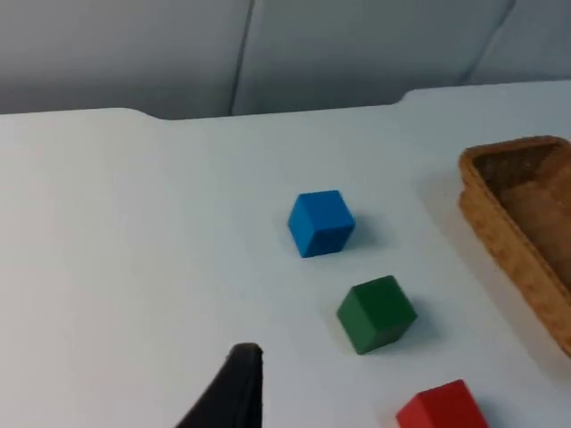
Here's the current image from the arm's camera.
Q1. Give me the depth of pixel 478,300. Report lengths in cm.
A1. 60.8

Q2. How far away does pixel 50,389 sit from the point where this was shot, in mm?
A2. 450

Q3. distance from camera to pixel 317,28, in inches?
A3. 29.2

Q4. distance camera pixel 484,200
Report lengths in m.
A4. 0.625

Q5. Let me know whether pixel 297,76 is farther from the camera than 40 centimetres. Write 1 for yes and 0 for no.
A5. 1

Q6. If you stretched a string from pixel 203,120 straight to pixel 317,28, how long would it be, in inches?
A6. 7.9

